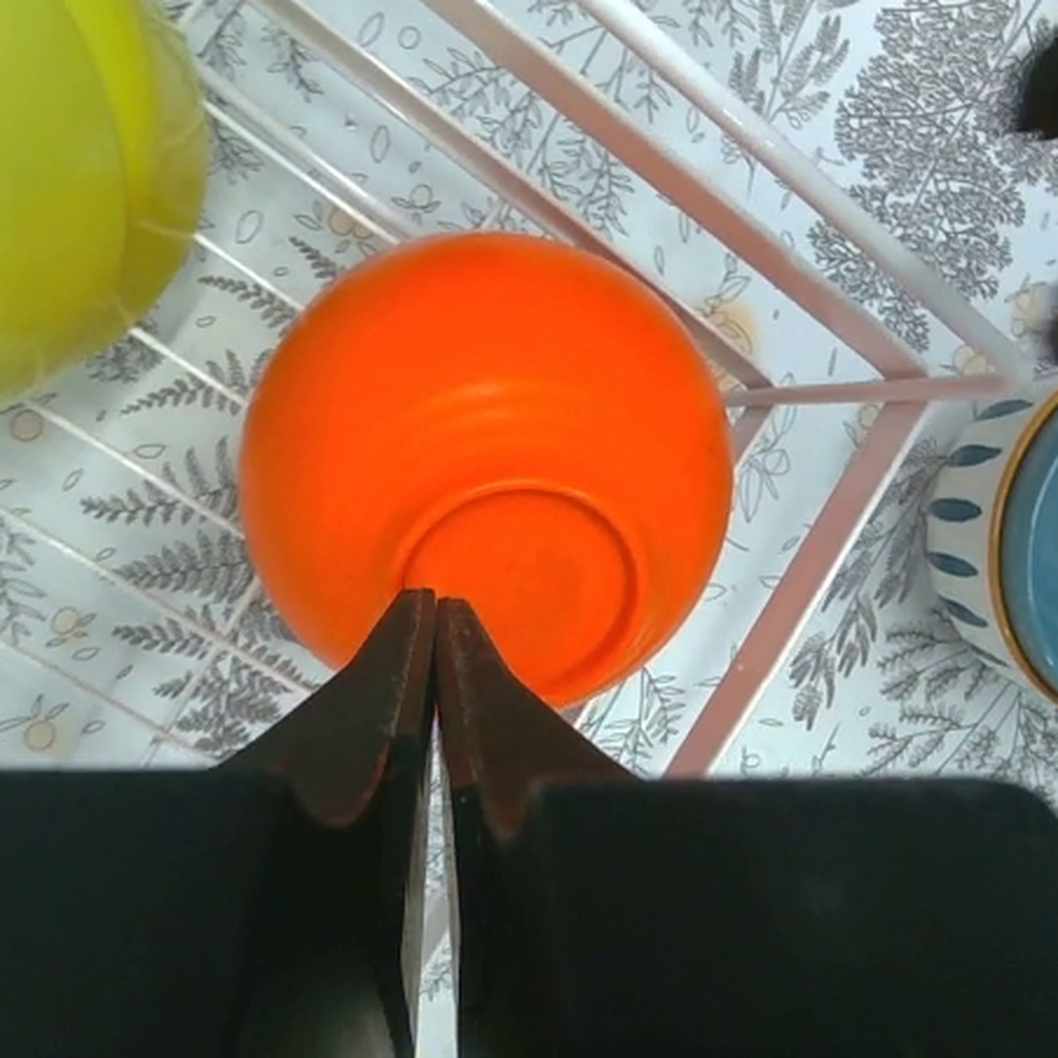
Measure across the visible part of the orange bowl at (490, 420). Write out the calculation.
Actual span ~ 10.1 cm
Edge pixels: (248, 417), (729, 505)
Span in the image = sqrt((729 - 248)**2 + (505 - 417)**2) = 489 px
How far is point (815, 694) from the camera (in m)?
0.312
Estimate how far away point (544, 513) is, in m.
0.162
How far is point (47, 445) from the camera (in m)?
0.254
